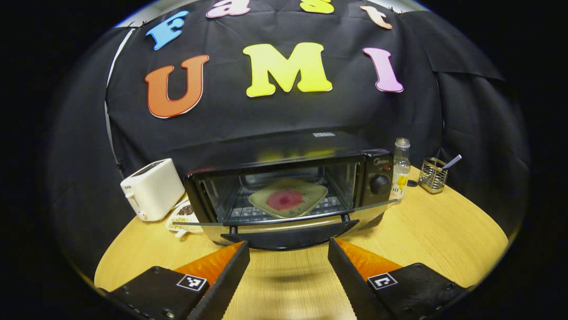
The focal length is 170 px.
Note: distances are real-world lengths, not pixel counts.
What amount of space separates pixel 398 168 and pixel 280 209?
0.284 metres

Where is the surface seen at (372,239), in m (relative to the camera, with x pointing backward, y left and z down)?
(-0.255, -0.175, 0.175)

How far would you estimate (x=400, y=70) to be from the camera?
1.749 ft

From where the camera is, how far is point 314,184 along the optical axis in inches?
14.88

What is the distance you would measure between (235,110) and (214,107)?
3.38 inches

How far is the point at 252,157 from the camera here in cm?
25.1

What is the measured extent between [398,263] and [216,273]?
0.955ft

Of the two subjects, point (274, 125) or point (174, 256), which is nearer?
point (174, 256)

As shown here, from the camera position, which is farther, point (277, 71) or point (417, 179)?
point (277, 71)

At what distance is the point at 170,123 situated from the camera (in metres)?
0.532

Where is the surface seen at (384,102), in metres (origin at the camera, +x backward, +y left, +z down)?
(-0.582, -0.427, -0.294)

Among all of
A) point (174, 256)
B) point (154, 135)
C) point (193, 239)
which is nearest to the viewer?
point (174, 256)

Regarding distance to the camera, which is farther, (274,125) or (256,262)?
(274,125)

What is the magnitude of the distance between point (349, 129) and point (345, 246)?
585 millimetres

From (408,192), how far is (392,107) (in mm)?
444

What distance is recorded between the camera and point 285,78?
1.834 ft

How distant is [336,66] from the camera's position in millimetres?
550

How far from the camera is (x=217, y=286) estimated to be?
6.1 cm

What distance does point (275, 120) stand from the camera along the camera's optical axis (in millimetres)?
597

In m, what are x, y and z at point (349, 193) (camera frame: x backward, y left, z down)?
(-0.270, -0.115, 0.065)

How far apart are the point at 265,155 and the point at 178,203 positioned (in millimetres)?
422

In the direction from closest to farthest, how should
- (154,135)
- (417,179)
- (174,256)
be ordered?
(174,256) < (417,179) < (154,135)

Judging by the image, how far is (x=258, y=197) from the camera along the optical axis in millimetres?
360
